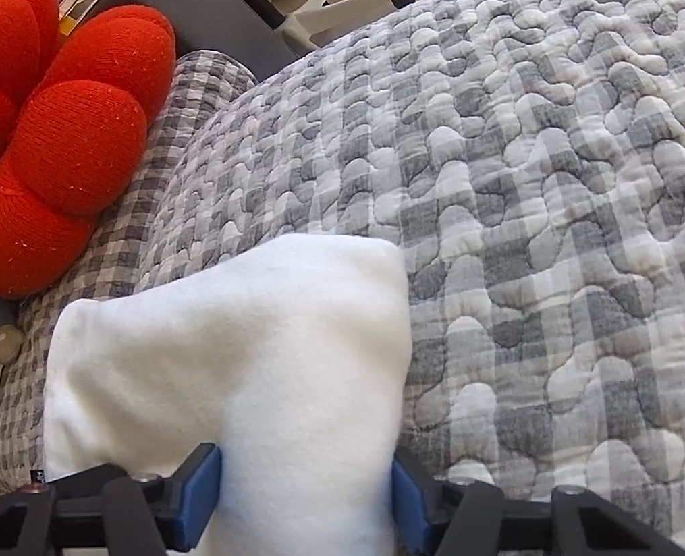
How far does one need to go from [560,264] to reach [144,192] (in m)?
0.430

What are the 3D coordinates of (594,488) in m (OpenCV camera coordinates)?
(0.074, 0.057, 0.121)

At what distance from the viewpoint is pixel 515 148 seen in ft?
0.653

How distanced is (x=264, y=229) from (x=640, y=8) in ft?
0.769

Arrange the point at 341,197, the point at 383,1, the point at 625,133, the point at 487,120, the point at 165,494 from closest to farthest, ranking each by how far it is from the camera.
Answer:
the point at 165,494 → the point at 625,133 → the point at 487,120 → the point at 341,197 → the point at 383,1

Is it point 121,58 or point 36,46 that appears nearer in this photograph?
point 121,58

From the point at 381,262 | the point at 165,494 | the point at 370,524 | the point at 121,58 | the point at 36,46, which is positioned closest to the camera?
the point at 165,494

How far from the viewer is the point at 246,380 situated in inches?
5.21

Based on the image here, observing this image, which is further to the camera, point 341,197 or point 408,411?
point 341,197

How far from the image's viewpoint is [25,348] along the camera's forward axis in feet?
1.511

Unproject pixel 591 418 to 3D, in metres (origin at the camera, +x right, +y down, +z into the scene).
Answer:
(0.075, 0.039, 0.132)

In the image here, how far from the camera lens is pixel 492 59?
9.20 inches

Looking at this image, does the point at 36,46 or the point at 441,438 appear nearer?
the point at 441,438

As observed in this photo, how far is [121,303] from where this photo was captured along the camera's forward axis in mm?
176

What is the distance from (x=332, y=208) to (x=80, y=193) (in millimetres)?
269

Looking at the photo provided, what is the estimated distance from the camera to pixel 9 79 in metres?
0.419

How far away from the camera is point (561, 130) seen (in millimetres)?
189

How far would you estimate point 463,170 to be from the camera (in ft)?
0.690

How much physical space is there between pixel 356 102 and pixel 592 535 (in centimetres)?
26.0

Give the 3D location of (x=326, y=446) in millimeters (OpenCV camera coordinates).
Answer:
(-4, 41, 118)

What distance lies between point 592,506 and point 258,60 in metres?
0.724

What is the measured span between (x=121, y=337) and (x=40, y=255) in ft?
1.027

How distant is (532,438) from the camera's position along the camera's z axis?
140 millimetres
